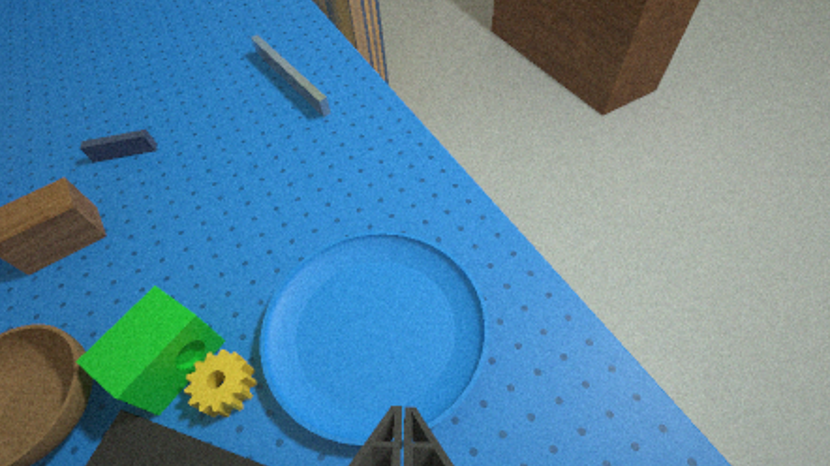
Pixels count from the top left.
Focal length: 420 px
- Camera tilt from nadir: 37 degrees
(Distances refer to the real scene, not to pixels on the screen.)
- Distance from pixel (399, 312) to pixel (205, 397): 0.13 m
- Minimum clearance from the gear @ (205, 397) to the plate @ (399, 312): 0.01 m
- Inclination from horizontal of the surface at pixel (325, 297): 0 degrees
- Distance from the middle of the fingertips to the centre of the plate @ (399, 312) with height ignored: 0.08 m
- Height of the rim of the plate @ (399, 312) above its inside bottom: 0.01 m
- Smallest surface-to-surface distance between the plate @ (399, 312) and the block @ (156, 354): 0.03 m
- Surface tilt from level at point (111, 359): 0 degrees
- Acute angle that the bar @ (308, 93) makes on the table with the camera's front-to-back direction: 33 degrees
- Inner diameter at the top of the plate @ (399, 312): 0.14 m
